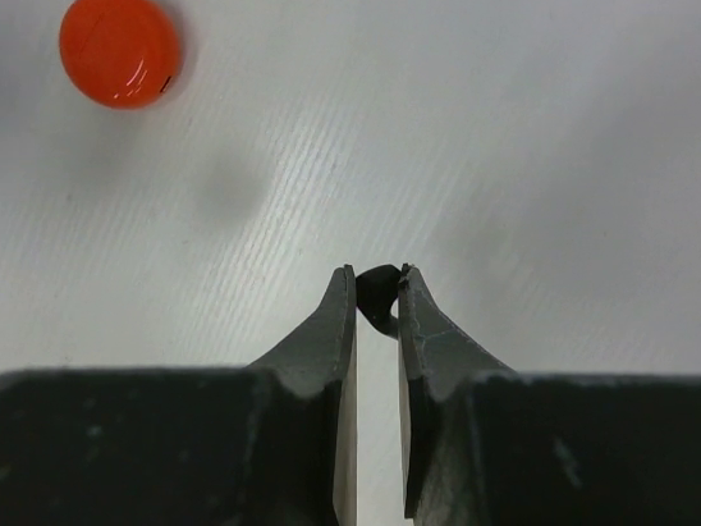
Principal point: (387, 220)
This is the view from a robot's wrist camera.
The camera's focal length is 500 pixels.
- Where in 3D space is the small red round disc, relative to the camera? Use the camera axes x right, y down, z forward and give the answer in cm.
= (-10.9, -7.2, 20.2)
